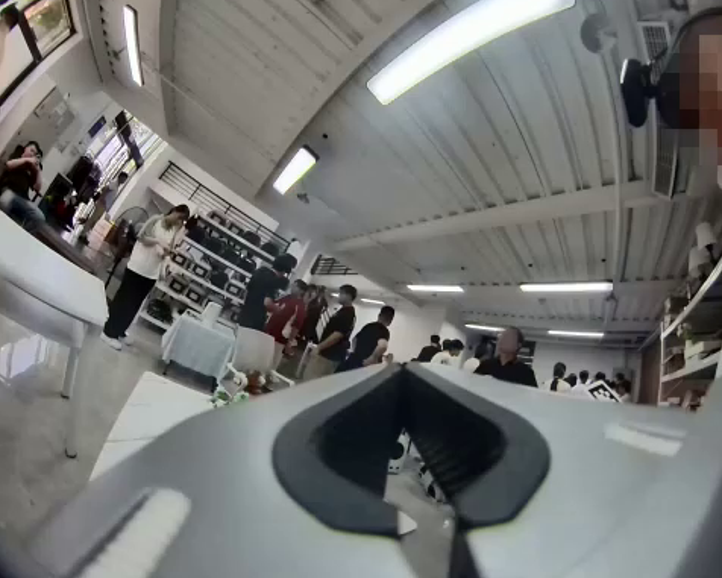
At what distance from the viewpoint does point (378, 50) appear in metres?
1.072

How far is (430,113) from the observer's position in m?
1.410

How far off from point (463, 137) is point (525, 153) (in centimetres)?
54.6

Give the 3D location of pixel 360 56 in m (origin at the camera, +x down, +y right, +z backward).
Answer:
(-1.450, -0.063, -1.012)

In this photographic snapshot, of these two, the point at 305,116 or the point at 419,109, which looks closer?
the point at 419,109

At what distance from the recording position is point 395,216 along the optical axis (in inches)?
119.05

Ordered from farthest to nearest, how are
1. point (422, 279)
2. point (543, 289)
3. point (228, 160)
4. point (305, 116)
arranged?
point (422, 279) > point (228, 160) > point (543, 289) > point (305, 116)

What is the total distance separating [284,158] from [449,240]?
2.555 metres

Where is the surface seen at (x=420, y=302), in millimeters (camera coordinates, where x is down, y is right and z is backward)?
(354, 1454, -5481)

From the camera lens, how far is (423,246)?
11.360 feet

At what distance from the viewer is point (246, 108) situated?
6.641 ft

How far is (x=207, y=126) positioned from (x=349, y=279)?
4.672 meters

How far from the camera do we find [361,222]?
11.650 feet

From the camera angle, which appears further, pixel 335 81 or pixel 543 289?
pixel 543 289

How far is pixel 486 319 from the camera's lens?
16.972ft

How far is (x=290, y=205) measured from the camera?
3.961m

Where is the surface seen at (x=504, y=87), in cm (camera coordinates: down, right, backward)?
(-132.2, 91.6, -96.0)

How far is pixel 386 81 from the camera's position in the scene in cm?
100.6

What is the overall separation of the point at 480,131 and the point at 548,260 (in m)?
2.114

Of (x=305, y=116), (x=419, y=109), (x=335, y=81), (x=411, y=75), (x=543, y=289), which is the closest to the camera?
(x=411, y=75)

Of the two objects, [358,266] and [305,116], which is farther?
[358,266]

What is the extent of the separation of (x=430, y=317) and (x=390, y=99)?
4.904 m

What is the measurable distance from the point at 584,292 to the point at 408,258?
3.160m
